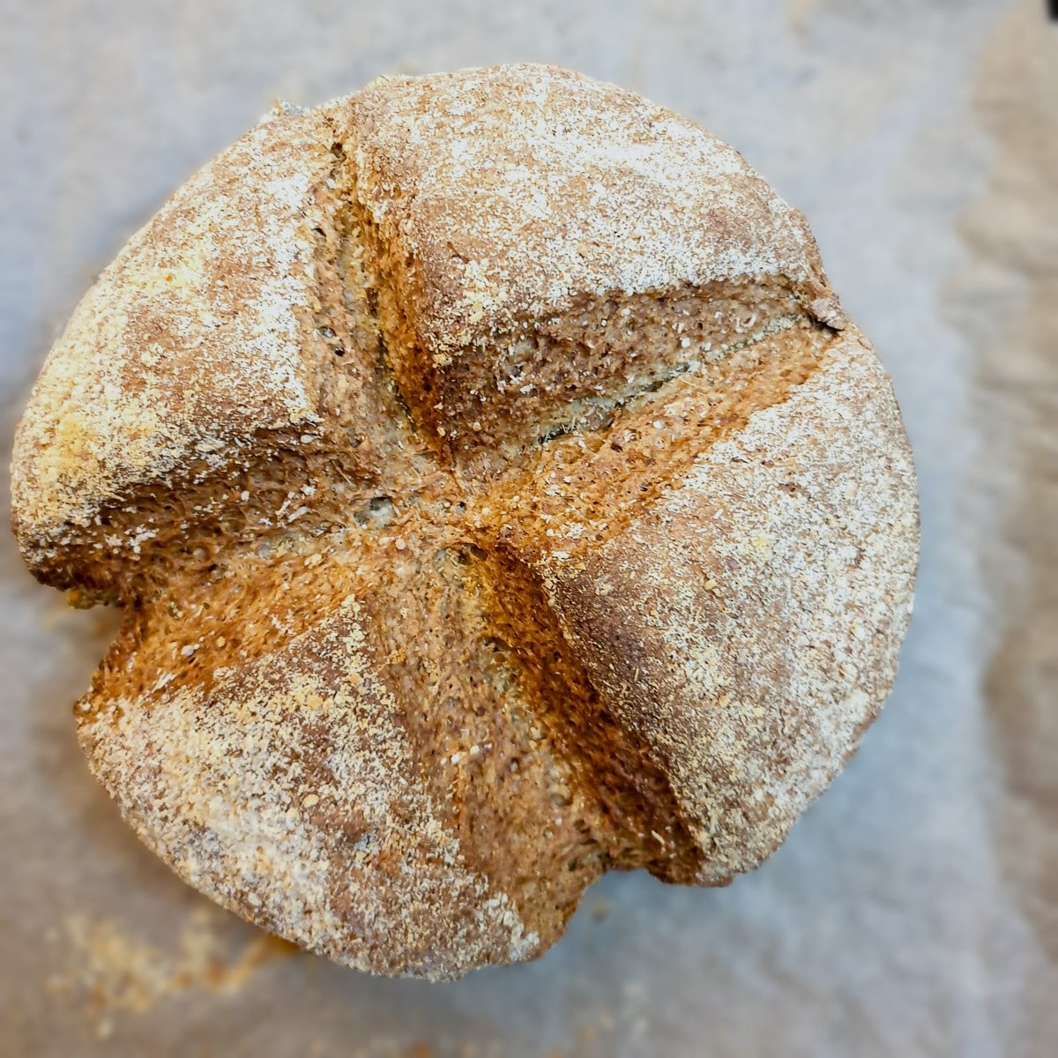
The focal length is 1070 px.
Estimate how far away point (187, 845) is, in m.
0.235
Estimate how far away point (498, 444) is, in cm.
24.0
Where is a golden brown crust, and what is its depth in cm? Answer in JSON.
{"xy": [444, 573], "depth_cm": 23.9}
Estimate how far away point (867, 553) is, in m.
0.243
